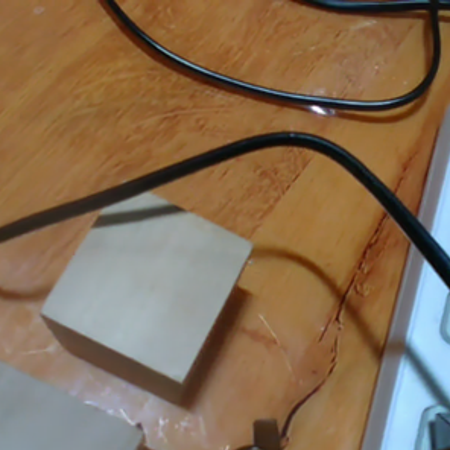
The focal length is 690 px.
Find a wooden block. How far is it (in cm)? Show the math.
Position in the image: (148, 280)
Opposite edges: (75, 255), (213, 323)
Span in pixels = sqrt((213 - 75)**2 + (323 - 255)**2) = 154 px
Physical span ~ 4.7 cm
Depth = focal length * physical span / span in pixels = 690 * 4.7 / 154 = 21.1 cm
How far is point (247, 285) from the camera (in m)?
0.27
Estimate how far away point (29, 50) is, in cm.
28.6
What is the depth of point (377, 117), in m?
0.29
